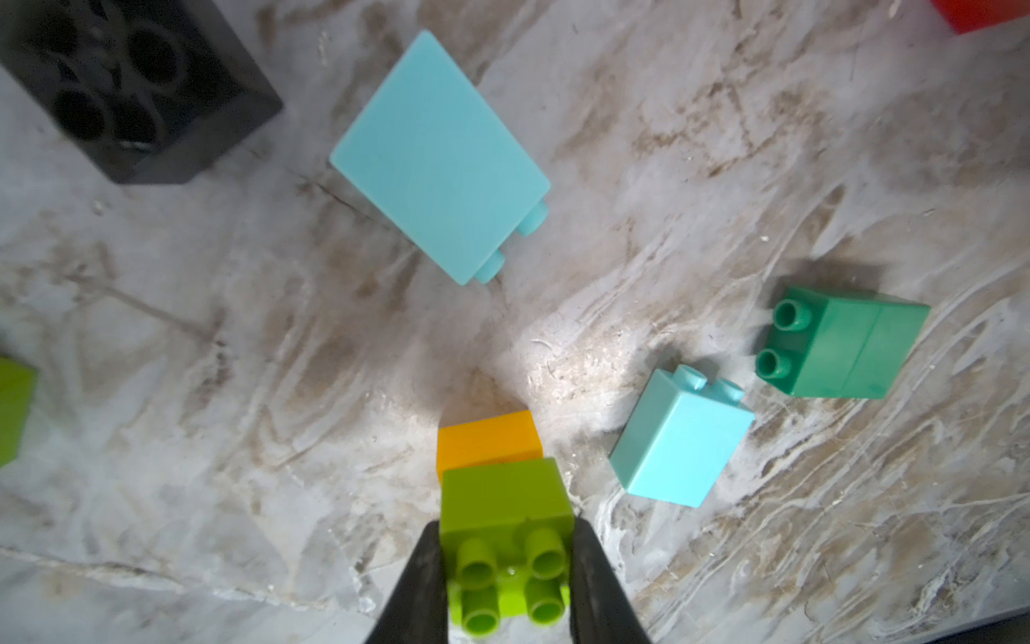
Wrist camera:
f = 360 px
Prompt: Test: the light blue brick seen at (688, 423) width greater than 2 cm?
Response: yes

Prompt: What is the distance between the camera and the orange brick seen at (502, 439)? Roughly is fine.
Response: approx. 11 cm

